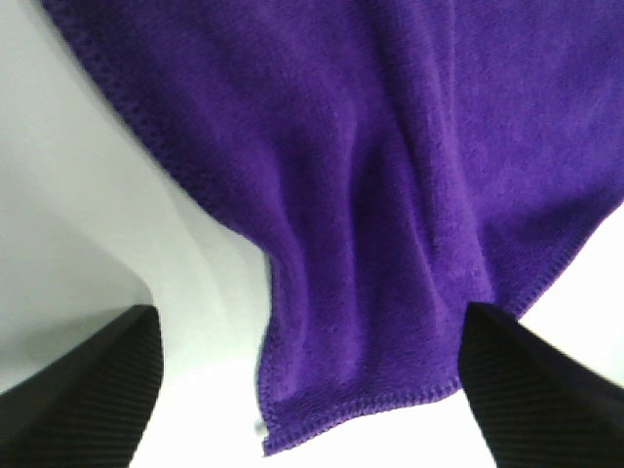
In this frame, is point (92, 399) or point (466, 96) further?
point (466, 96)

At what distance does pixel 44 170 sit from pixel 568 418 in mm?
109

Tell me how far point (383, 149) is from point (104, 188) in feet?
0.243

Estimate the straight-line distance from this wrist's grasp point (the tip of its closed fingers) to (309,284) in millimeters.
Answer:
20

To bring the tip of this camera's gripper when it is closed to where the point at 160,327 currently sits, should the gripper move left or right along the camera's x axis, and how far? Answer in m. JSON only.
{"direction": "left", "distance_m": 0.037}

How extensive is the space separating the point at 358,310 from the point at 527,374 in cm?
6.4

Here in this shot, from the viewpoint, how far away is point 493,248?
0.174 metres

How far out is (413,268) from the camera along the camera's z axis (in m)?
0.147

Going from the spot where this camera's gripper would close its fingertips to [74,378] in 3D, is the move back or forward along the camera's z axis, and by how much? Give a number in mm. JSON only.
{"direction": "back", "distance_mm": 38}

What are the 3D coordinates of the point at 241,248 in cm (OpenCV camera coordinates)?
(-1.9, 1.0, 13.1)

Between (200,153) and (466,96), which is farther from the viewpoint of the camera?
(466,96)

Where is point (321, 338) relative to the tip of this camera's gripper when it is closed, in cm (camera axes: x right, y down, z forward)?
(0.3, 0.6, 2.4)

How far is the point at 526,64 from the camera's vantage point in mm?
159

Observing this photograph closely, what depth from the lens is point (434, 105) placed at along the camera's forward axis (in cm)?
13.5

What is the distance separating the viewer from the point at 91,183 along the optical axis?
0.109 metres

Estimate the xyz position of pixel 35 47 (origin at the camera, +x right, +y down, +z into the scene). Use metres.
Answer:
(-0.055, -0.033, 0.097)

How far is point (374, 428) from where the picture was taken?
177mm

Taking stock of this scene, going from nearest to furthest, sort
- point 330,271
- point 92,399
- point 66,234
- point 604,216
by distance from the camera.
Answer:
1. point 92,399
2. point 66,234
3. point 330,271
4. point 604,216

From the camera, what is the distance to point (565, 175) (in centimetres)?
18.3

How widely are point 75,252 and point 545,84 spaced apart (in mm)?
154

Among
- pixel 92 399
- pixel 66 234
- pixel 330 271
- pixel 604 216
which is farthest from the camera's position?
pixel 604 216

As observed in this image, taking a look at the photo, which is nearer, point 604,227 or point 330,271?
point 330,271

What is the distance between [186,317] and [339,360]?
0.164ft

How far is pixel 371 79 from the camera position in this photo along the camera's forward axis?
0.429 ft

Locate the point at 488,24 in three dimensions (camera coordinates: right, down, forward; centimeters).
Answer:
(5.4, -5.7, 14.7)

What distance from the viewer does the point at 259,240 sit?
12.6 cm

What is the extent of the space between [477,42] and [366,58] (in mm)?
42
